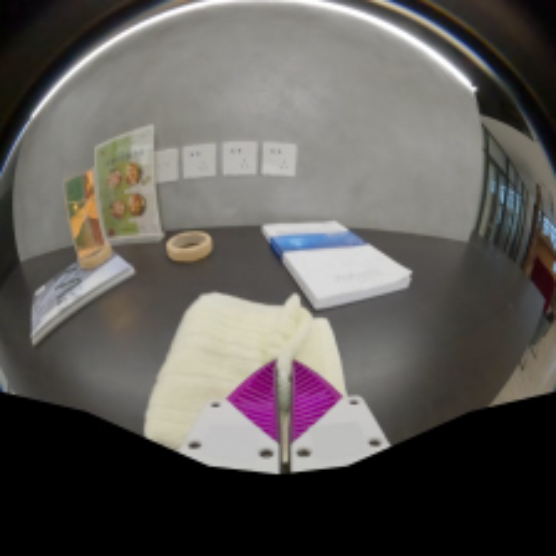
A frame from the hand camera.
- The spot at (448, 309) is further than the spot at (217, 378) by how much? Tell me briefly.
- Something like 19.0 centimeters.
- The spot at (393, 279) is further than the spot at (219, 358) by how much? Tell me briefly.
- Something like 21.4 centimeters.
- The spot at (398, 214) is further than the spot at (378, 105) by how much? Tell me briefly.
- Something like 20.4 centimeters.
